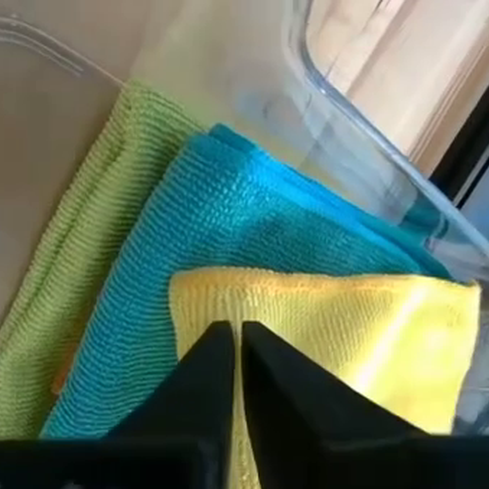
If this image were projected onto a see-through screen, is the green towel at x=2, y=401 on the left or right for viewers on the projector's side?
left
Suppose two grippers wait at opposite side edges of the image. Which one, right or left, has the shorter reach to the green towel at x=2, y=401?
left
